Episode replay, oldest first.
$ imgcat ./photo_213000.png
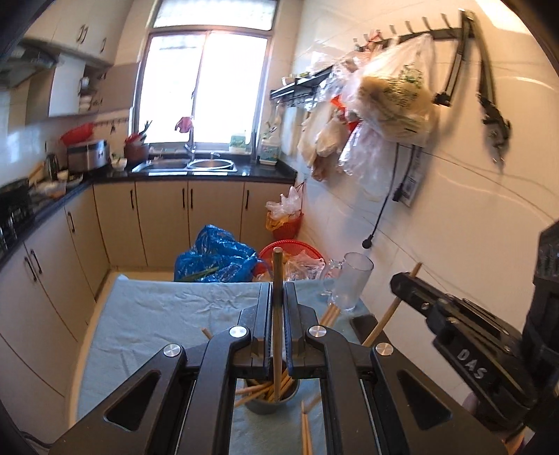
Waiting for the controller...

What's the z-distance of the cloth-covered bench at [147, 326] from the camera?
Approx. 38.4 centimetres

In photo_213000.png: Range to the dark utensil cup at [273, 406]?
Approx. 24.9 centimetres

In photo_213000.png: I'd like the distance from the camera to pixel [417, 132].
Approx. 40.9 centimetres

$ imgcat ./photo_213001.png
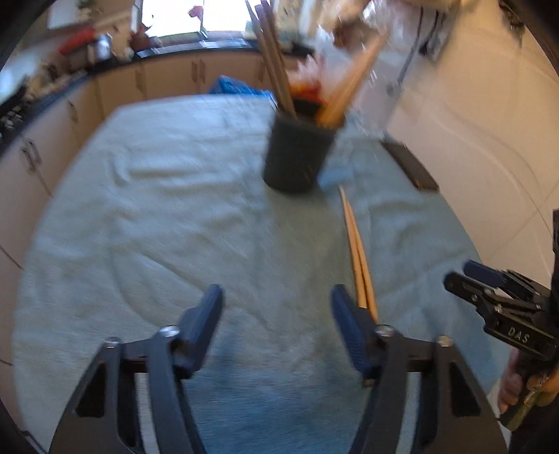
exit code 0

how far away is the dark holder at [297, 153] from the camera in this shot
Approx. 21.1 centimetres

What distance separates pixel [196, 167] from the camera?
Approx. 25.9 centimetres

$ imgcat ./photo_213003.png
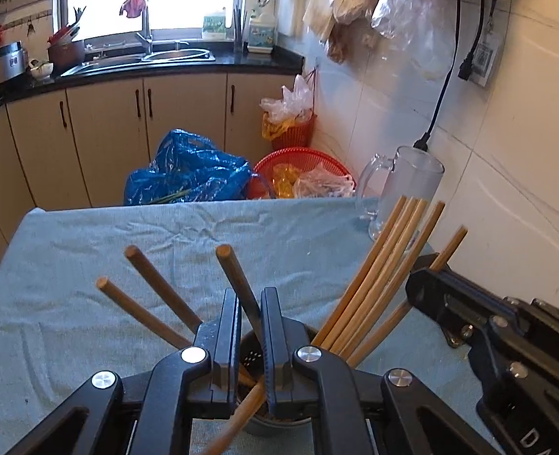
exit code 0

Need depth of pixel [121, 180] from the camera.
Approx. 129.6 centimetres

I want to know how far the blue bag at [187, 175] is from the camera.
Approx. 75.2 centimetres

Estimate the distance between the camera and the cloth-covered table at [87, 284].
Approx. 30.9 centimetres

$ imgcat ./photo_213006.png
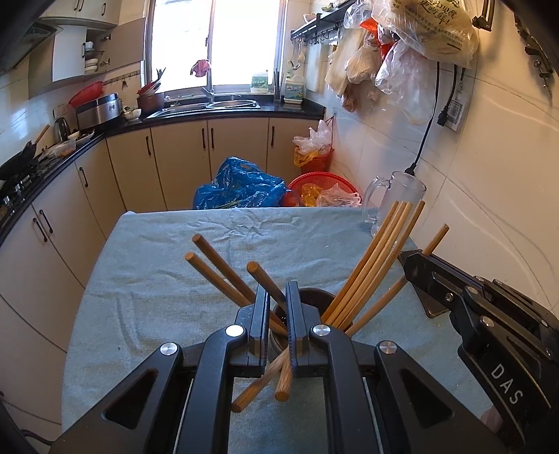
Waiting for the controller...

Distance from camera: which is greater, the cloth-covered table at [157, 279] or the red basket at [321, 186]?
The red basket

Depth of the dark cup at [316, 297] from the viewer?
Approx. 21.9 centimetres

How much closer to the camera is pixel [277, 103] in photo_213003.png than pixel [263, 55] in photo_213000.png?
35.4 centimetres

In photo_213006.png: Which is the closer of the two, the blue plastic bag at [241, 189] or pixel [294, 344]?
Pixel [294, 344]

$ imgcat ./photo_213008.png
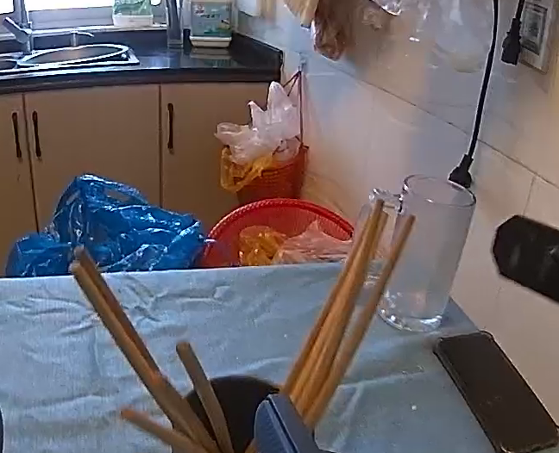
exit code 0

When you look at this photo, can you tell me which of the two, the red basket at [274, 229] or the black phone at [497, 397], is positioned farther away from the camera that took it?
The red basket

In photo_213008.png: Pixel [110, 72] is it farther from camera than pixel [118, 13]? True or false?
False

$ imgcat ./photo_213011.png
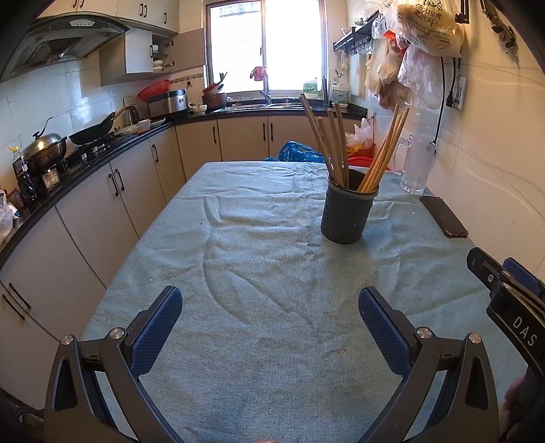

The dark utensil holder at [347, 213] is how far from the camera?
Approx. 29.4 centimetres

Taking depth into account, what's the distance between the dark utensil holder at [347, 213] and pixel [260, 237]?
Approx. 14.6 centimetres

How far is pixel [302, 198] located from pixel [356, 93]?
Approx. 139.2 centimetres

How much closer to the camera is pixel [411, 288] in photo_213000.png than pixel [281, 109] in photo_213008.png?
111.5 centimetres

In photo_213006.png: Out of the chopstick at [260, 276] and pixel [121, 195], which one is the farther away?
Pixel [121, 195]

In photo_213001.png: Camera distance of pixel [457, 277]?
Approx. 13.9 centimetres

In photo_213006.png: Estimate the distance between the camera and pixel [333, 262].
Approx. 38.7 centimetres

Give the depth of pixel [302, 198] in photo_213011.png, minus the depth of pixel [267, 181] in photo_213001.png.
18.8 centimetres

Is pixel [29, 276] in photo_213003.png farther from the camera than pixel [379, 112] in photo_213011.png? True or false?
False

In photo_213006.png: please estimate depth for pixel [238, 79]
Approx. 143.0 centimetres

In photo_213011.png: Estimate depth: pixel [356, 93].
Approx. 126.7 centimetres

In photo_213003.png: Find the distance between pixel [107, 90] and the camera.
Approx. 99.8 centimetres

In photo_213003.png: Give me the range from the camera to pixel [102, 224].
Approx. 39.4 centimetres

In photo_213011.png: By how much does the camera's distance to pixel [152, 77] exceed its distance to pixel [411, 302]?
Approx. 119.3 centimetres

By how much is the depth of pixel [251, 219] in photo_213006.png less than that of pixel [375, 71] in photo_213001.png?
14.0 centimetres

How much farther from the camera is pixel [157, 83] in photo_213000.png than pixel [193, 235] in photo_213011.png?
96.6 centimetres

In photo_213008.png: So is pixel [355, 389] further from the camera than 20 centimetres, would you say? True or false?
True

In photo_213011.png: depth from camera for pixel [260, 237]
Approx. 34.8 centimetres

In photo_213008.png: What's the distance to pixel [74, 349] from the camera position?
Approx. 45.7 centimetres

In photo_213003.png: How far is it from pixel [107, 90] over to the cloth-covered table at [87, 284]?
Approx. 107.1 centimetres

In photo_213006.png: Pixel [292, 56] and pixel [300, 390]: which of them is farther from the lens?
Pixel [292, 56]

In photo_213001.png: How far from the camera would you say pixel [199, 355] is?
Approx. 6.7 centimetres

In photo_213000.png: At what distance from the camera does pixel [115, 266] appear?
Approx. 135.9 centimetres

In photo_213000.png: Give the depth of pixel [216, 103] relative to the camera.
Approx. 156.6 centimetres

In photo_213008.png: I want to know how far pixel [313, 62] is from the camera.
Approx. 126.5 centimetres

